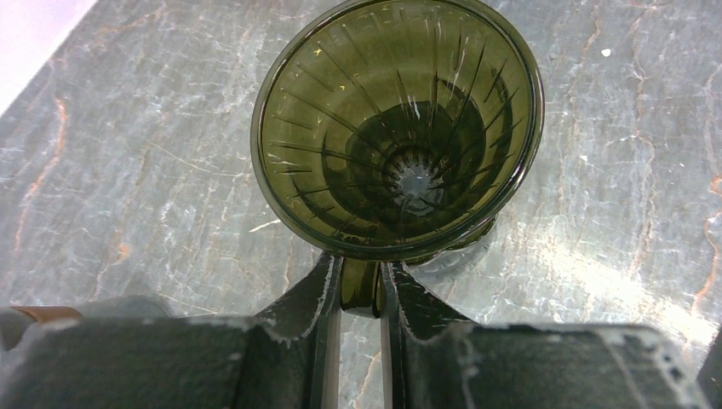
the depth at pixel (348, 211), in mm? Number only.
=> 161
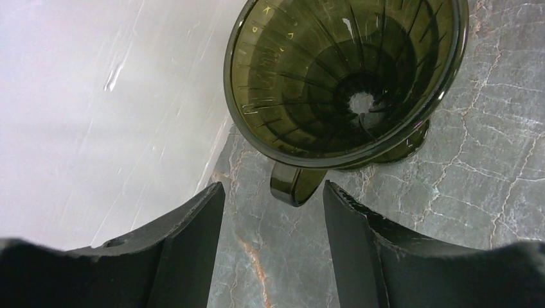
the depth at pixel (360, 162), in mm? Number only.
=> 107
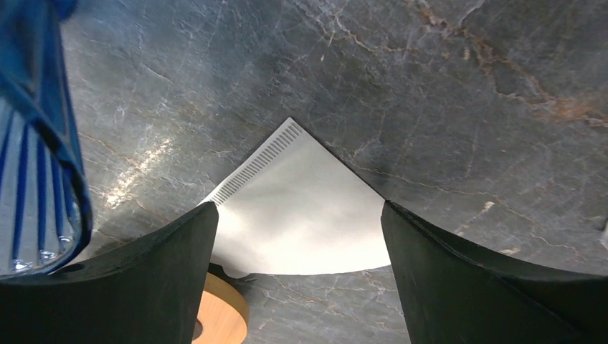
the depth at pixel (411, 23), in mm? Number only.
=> 103
